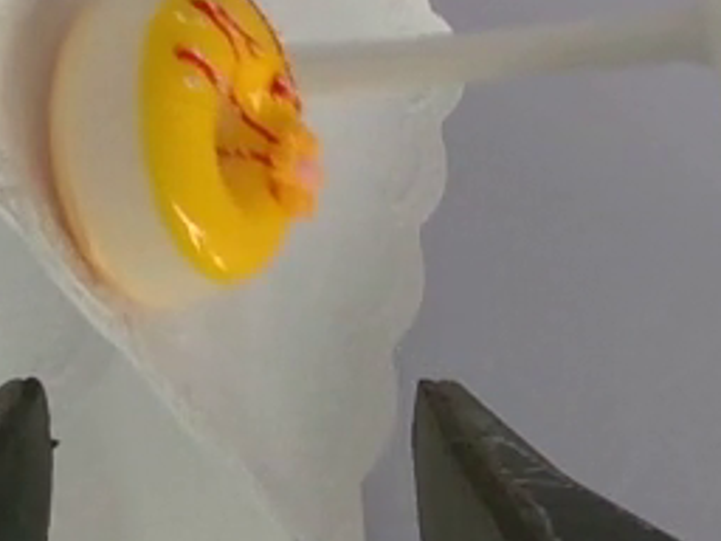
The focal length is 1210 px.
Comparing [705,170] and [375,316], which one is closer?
[375,316]

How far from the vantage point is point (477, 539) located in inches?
4.21

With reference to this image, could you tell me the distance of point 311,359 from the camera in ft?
1.025

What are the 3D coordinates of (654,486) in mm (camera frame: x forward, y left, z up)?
(630, -147, -109)

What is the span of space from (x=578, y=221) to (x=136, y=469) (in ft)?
0.821

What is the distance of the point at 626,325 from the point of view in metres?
0.607

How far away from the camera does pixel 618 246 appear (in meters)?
0.596

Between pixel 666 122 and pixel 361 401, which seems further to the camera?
pixel 666 122

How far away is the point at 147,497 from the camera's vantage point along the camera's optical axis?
48.4cm

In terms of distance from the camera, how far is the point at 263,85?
24.4 cm

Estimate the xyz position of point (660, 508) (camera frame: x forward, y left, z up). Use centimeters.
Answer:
(63.4, -15.1, -12.1)

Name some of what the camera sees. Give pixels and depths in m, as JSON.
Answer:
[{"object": "doughnut", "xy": [207, 131], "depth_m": 0.227}]

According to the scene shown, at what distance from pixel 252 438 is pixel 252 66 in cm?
8.5

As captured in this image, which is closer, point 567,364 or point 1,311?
point 1,311

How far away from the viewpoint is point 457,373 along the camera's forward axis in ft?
2.105

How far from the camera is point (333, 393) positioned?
32.4cm

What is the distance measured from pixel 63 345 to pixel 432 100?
0.512 feet

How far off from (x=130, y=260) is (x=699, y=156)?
40.5 cm
